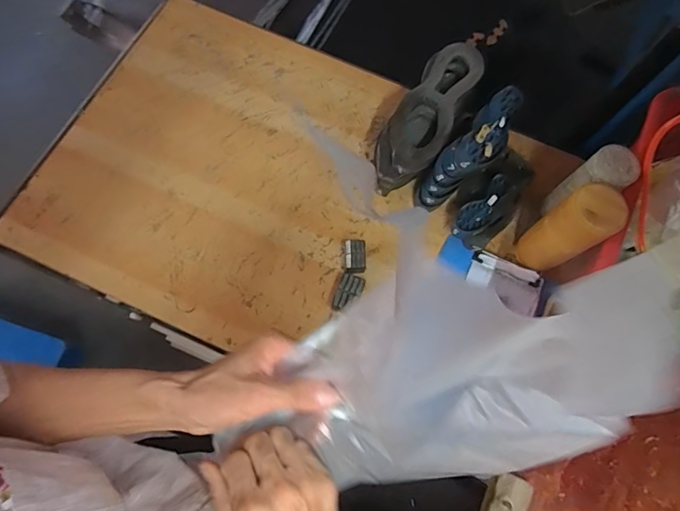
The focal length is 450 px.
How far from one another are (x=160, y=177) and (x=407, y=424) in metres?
0.688

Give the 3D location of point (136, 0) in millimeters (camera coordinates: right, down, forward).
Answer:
(-716, -896, 1584)

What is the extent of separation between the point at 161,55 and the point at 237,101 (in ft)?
0.611

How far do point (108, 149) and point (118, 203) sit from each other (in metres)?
0.117

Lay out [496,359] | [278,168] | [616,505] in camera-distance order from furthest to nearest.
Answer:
[278,168]
[616,505]
[496,359]

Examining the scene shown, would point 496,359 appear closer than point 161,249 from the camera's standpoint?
Yes

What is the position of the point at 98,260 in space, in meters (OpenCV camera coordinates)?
(-0.410, 0.009, 0.765)

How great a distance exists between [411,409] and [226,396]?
0.447 ft

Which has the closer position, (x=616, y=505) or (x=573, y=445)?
(x=573, y=445)

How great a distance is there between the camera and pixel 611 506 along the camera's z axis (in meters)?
0.466

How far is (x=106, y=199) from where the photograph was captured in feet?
2.655

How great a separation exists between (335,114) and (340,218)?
217 mm

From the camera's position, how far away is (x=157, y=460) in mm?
401

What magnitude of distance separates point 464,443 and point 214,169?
0.684 metres

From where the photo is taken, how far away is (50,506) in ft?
0.900

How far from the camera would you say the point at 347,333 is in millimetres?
361

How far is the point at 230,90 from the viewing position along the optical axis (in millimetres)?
887

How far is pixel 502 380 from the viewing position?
10.31 inches

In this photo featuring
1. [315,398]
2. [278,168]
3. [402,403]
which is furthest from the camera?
[278,168]

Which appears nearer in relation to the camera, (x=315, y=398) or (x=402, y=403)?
(x=402, y=403)

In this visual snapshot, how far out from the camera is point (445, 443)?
0.975 ft

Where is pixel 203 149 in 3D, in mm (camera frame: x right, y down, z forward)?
(-256, -197, 844)

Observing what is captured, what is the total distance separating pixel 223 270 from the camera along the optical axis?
77.2 centimetres
